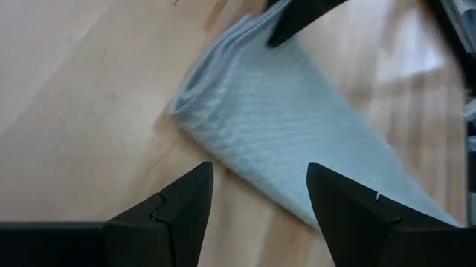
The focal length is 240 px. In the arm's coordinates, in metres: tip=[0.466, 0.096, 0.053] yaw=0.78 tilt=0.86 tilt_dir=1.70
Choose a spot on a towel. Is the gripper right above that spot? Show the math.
Towel: at (282, 133)
Going straight down, the gripper lands at: (221, 184)
Error right in the picture ≈ 0.032 m
Error up in the picture ≈ 0.031 m
Picture right, in the arm's axes = (cos(yaw), sin(yaw)) = (cos(0.78), sin(0.78)) = (0.711, 0.703)
Picture up, in the arm's axes = (-sin(yaw), cos(yaw)) = (-0.703, 0.711)
Move = error right × picture right + error up × picture up = 0.032 × (0.711, 0.703) + 0.031 × (-0.703, 0.711) = (0.001, 0.045) m
Target = tip + move = (0.466, 0.096) + (0.001, 0.045) = (0.467, 0.141) m
Length of the move = √(0.001² + 0.045²) = 0.045 m
Lined up (within 0.02 m)? 0.045 ≥ 0.02, so no
